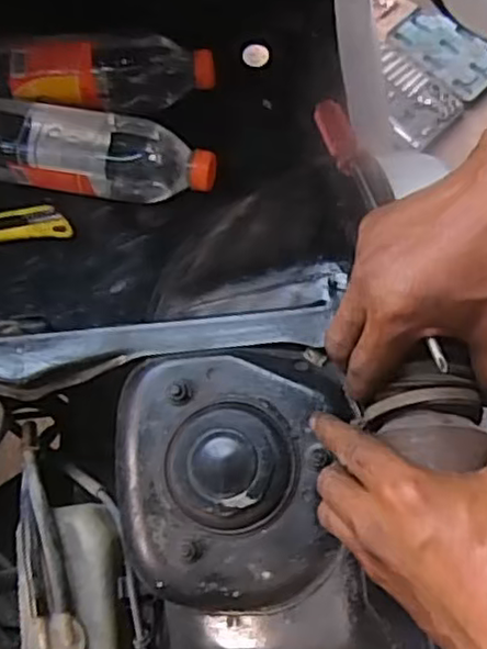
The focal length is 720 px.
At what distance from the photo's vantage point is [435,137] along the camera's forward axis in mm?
1443

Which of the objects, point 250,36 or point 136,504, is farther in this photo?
point 250,36

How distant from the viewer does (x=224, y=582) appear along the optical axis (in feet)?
1.520

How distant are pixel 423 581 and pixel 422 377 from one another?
11.2 cm

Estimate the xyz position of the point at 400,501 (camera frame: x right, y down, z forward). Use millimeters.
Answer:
(76, 86, 339)

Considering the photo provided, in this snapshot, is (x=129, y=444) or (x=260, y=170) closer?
(x=129, y=444)

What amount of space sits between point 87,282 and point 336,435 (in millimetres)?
435

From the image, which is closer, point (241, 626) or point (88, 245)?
point (241, 626)

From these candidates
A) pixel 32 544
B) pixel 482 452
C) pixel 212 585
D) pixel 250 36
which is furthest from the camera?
pixel 250 36

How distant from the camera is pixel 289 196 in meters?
0.622

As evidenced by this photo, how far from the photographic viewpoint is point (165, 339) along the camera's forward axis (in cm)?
50.5

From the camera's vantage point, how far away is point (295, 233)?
1.832 ft

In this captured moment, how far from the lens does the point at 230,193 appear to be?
0.764m

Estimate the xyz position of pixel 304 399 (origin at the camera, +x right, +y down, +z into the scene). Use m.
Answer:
(0.041, 0.051, 0.482)

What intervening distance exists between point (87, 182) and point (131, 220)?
0.057m

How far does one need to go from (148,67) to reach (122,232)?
0.175 meters

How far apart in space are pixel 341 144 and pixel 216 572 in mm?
305

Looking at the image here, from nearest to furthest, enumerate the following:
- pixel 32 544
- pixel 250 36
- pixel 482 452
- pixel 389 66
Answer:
pixel 482 452
pixel 32 544
pixel 250 36
pixel 389 66

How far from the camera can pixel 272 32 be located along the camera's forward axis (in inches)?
33.43

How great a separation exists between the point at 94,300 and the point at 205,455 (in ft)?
1.108

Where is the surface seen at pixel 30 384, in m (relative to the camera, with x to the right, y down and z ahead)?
(-0.148, 0.043, 0.517)

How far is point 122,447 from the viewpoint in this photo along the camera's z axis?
498mm

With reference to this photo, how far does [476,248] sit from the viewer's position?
1.158ft
